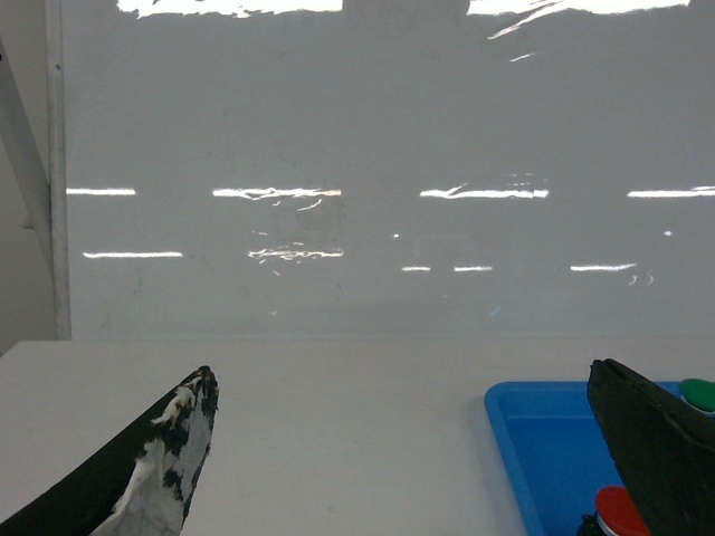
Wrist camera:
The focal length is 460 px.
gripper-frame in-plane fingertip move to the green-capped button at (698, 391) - Right by 11.2 in, down by 8.5 in.
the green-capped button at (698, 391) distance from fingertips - 16.4 in.
